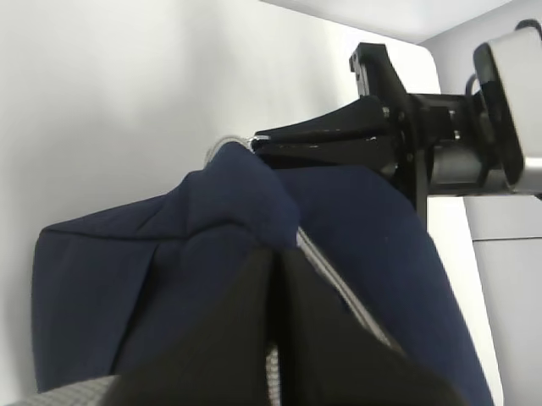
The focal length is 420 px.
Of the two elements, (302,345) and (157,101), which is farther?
(157,101)

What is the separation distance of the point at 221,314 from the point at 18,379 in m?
0.216

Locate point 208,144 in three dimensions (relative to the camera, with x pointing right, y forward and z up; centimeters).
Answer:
(-5.5, 36.5, 4.0)

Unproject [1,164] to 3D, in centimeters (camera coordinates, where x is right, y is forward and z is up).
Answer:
(-16.3, 25.5, 1.5)

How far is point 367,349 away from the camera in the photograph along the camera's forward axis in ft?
0.227

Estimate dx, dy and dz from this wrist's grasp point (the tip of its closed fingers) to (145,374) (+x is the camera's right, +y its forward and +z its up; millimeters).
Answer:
(-20, -62, 6)

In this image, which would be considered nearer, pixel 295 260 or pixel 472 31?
pixel 295 260

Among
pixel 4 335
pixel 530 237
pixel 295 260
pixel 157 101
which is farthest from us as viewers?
pixel 530 237

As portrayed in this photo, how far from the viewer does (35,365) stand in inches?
9.02

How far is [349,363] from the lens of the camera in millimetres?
64

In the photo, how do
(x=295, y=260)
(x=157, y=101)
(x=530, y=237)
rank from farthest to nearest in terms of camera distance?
(x=530, y=237), (x=157, y=101), (x=295, y=260)

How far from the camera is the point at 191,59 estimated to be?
37.4cm

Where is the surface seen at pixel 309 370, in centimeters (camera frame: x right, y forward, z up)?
(0.6, 6.1, -2.7)

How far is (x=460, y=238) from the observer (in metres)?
0.718

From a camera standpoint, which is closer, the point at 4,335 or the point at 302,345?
the point at 302,345

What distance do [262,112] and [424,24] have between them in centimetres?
41.5

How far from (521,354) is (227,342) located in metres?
0.847

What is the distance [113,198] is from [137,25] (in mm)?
148

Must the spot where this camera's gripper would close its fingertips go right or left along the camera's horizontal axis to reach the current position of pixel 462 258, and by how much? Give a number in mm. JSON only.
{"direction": "right", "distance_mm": 321}

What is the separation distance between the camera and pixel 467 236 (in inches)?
29.03

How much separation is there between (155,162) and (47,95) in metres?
0.086

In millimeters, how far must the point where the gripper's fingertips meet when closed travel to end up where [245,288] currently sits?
33

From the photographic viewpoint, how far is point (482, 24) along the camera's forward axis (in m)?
0.713

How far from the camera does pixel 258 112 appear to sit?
41.5cm

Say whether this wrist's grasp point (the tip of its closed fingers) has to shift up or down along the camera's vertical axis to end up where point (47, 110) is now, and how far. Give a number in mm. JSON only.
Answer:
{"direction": "up", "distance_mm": 85}

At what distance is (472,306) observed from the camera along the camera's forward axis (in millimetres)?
699

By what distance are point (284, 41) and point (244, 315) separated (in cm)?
43.1
